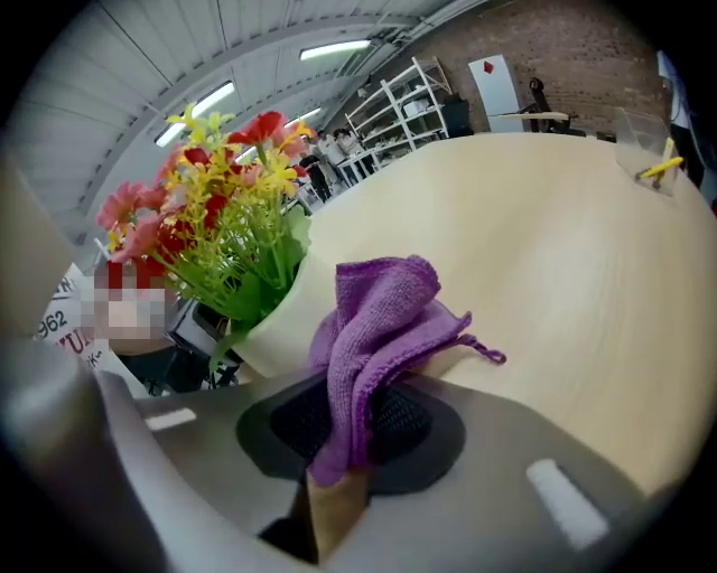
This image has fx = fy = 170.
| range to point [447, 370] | 0.10 metres. |
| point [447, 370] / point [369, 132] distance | 5.99 metres. |
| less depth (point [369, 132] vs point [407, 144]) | Point [407, 144]. |
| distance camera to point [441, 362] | 0.12 metres. |
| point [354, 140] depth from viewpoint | 3.26 metres. |
